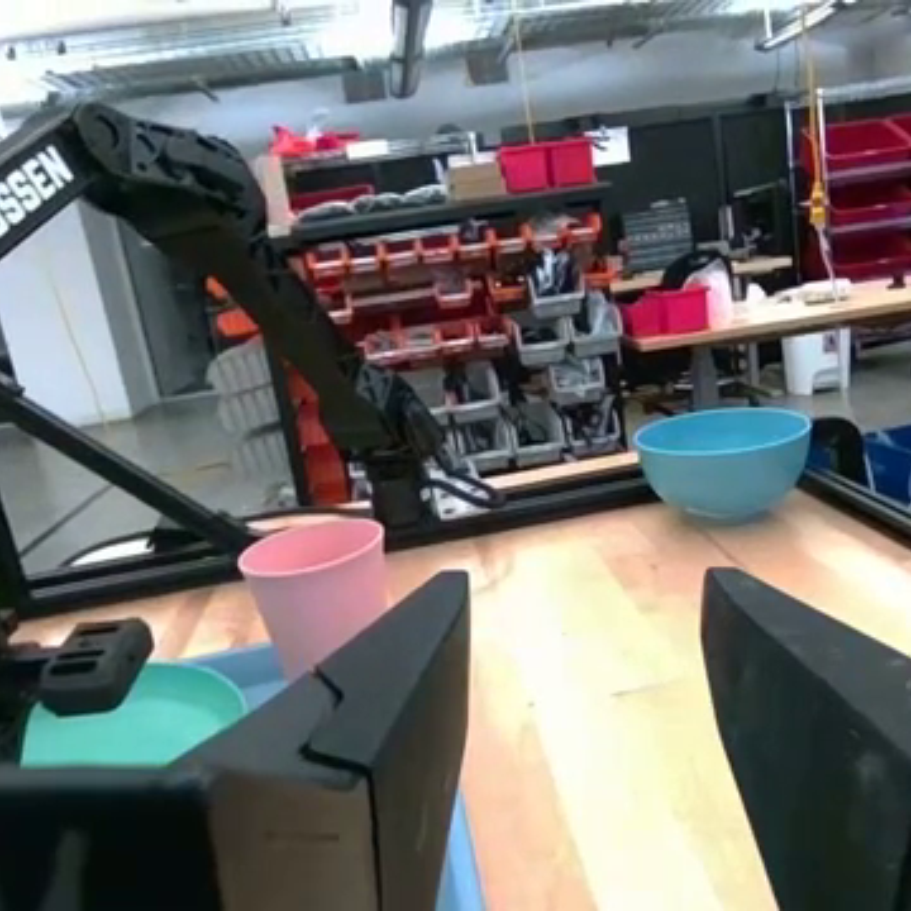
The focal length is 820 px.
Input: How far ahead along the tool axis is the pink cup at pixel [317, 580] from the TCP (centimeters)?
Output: That'd be 30.3 centimeters.
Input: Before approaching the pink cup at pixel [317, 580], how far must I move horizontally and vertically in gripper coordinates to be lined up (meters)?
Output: Go 0.115 meters left and 0.165 meters down.
